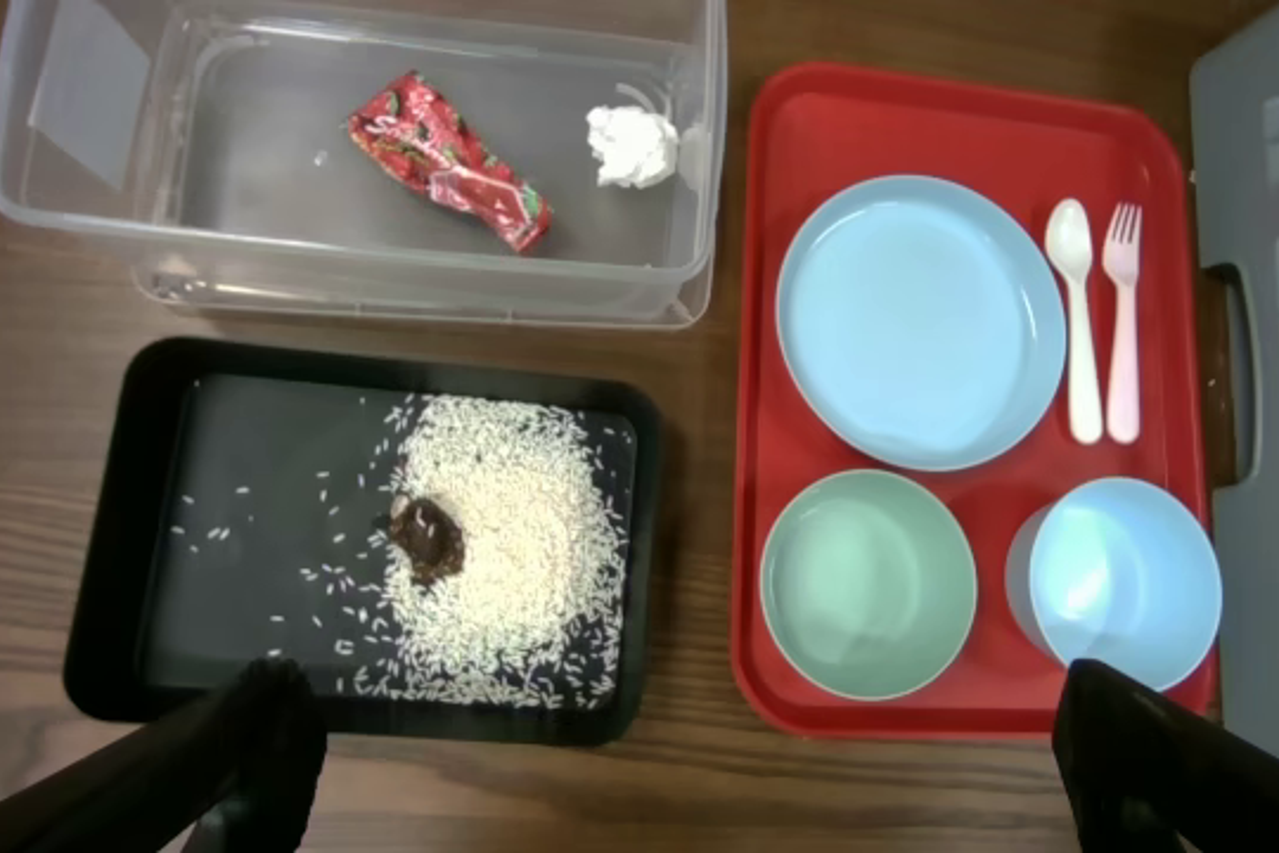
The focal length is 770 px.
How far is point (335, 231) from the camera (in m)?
0.438
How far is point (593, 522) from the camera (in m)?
0.433
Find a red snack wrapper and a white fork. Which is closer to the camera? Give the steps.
Red snack wrapper: at (408, 129), depth ≈ 44.6 cm
White fork: at (1123, 238), depth ≈ 50.5 cm
Compare the depths: 44.6 < 50.5
Answer: red snack wrapper
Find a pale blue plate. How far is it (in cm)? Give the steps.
Position in the image: (922, 342)
Edge pixels: (921, 178), (921, 470)
Span in pixels = 470 − 178 = 292 px
Real span ≈ 18.3 cm
Depth = focal length × real span ÷ span in pixels = 770 × 18.3 ÷ 292 = 48.3 cm
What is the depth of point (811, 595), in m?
0.441
